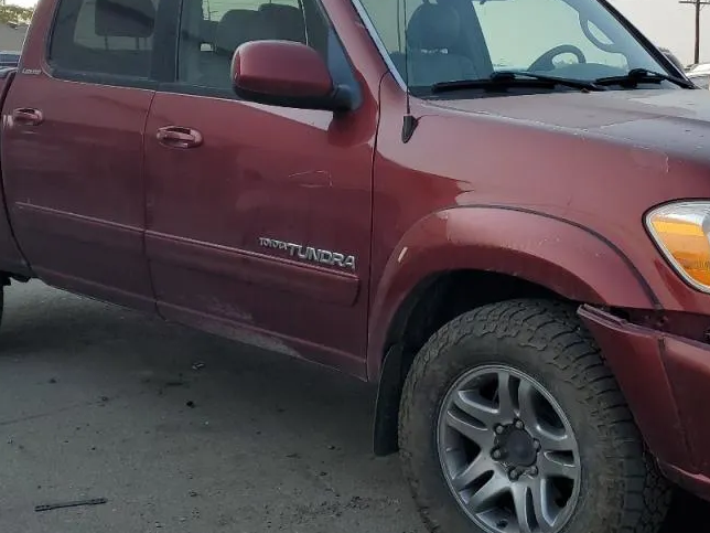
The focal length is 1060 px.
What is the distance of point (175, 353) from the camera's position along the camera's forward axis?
553 cm

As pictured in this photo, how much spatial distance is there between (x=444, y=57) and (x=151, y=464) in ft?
6.07

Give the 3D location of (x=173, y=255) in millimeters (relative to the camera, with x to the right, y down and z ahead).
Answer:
(-659, -41, 3957)

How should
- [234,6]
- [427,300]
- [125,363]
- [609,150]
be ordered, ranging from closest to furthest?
[609,150] < [427,300] < [234,6] < [125,363]

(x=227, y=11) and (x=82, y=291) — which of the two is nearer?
(x=227, y=11)

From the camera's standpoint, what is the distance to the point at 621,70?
12.6ft

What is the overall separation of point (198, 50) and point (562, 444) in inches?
80.0

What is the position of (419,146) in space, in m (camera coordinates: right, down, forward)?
(0.19, -0.35, 3.08)

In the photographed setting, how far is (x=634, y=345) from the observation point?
8.25 ft

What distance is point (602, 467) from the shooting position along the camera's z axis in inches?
105

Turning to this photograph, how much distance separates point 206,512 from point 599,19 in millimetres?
2402

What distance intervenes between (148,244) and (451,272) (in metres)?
1.47

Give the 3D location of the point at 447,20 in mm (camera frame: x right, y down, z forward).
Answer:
(317, -843, 3612)

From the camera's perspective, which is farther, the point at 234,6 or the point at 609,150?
the point at 234,6

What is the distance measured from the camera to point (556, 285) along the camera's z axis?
2.67 metres

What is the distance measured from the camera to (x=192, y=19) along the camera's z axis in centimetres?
398

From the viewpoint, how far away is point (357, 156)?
10.7 feet

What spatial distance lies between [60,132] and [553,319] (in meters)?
2.47

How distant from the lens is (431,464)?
3.12m

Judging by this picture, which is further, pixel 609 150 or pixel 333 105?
pixel 333 105

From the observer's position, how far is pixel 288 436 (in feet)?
14.1

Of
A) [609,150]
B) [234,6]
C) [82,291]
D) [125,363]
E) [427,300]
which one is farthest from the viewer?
[125,363]

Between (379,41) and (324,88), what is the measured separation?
1.04 ft
